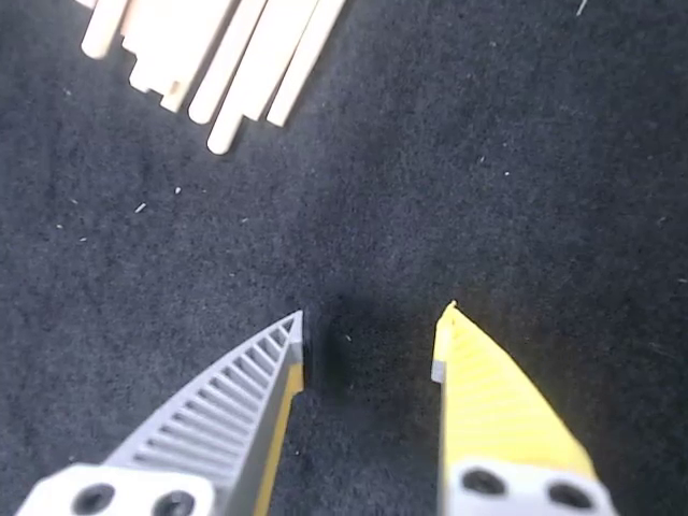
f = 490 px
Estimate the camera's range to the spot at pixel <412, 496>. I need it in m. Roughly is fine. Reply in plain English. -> Relative to the camera, the spot at pixel <412, 496> sits at a depth of 0.13 m.
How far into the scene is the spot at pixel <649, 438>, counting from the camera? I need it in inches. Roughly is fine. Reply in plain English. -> The camera is separated from the spot at pixel <649, 438> by 5 in.
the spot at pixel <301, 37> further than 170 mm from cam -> no
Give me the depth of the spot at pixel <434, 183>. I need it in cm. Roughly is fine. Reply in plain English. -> Looking through the camera, the spot at pixel <434, 183> is about 13 cm away.
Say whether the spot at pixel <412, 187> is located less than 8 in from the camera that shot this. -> yes
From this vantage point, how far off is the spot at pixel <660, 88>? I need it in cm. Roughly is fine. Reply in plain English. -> Along the camera's viewing axis, the spot at pixel <660, 88> is 12 cm out.
